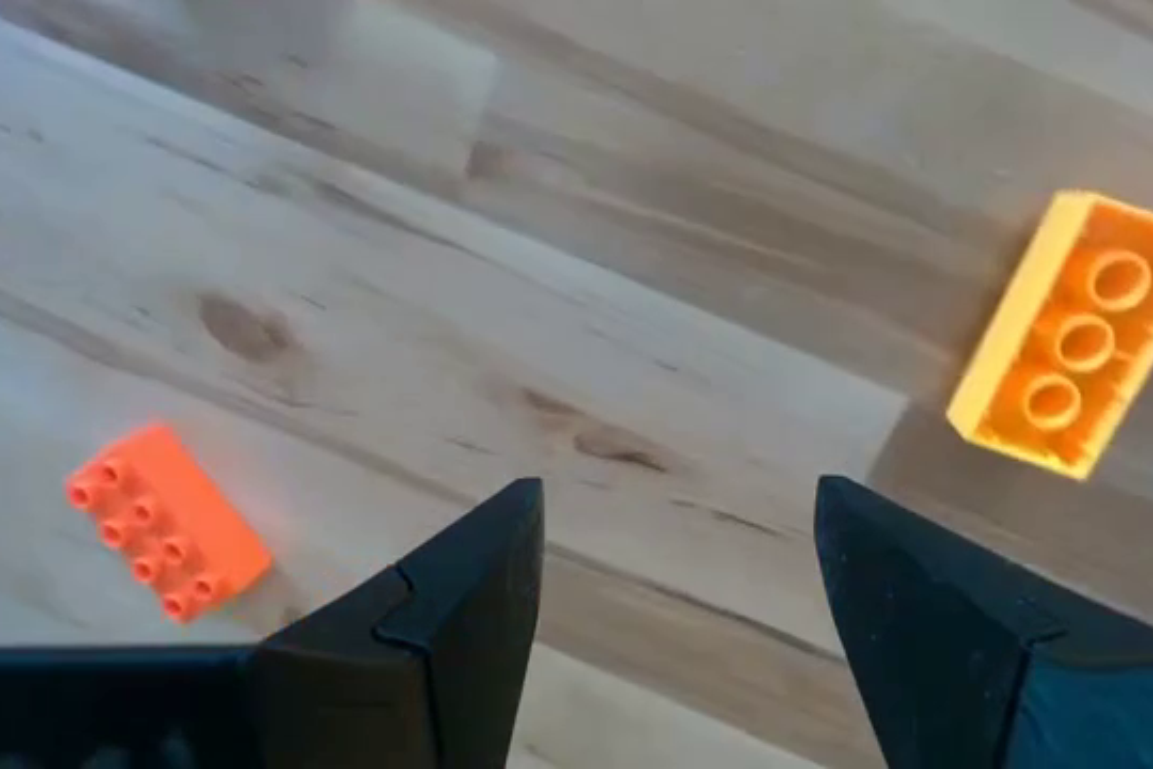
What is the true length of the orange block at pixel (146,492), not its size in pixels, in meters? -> It's 0.063 meters long.
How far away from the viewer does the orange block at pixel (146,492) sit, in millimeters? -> It's about 231 millimeters away.
